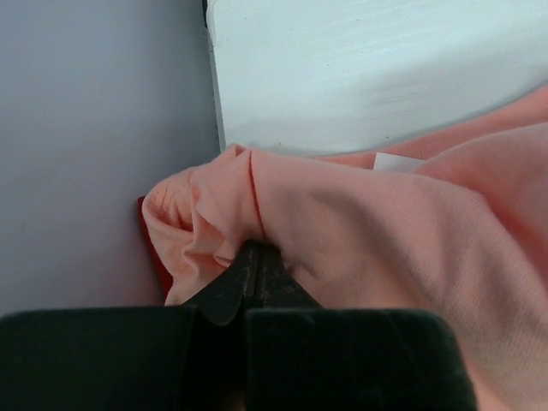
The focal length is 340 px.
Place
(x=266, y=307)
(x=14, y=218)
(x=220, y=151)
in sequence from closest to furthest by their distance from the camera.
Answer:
1. (x=266, y=307)
2. (x=14, y=218)
3. (x=220, y=151)

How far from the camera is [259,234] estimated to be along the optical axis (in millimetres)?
137

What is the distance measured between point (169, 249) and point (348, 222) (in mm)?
80

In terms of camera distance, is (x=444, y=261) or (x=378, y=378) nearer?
(x=378, y=378)

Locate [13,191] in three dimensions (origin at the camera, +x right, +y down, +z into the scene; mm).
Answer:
(-78, -6, 99)

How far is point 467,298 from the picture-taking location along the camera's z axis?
9.7 centimetres

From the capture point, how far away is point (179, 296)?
0.148 metres

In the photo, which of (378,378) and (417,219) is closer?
(378,378)

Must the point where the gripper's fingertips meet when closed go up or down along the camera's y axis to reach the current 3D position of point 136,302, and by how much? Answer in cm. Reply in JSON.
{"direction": "down", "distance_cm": 2.3}

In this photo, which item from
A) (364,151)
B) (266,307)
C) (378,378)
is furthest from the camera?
(364,151)

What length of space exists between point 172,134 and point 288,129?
0.058 meters

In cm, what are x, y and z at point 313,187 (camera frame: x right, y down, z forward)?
(1.4, -0.9, 12.4)

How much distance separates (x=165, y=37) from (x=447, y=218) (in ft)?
0.501

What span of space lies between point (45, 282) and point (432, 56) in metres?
0.165

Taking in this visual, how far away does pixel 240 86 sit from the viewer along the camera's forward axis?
16.3 centimetres

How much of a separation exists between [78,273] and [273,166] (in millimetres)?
81

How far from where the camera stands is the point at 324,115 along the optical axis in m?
0.151

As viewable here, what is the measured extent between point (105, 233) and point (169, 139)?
5.9cm

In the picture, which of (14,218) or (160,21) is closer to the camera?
(14,218)

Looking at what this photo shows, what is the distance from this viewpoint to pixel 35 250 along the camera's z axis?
10.4 cm

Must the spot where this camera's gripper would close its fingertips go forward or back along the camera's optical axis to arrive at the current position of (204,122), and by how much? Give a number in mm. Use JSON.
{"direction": "forward", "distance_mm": 23}

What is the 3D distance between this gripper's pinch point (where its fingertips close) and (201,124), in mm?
73

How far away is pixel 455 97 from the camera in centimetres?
13.4

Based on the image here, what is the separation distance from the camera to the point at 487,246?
99 millimetres

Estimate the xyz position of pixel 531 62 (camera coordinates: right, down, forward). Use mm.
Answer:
(96, -56, 125)

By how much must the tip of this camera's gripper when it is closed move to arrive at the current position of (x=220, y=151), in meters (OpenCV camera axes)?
(-0.023, -0.046, 0.022)

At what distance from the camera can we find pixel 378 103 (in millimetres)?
144
